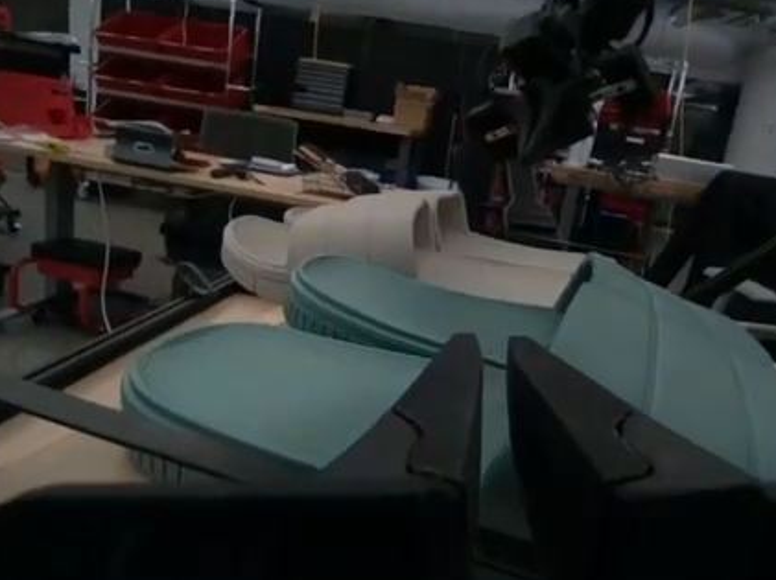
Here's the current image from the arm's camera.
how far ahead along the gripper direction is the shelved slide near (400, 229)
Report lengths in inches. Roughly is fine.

~9 in.

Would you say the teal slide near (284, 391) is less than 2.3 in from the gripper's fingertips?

Nope.

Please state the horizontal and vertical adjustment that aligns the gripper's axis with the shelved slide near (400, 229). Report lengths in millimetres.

Left 32 mm and down 38 mm.

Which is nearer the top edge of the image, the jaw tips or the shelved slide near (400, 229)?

The shelved slide near (400, 229).

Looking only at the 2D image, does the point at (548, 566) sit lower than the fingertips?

Yep.

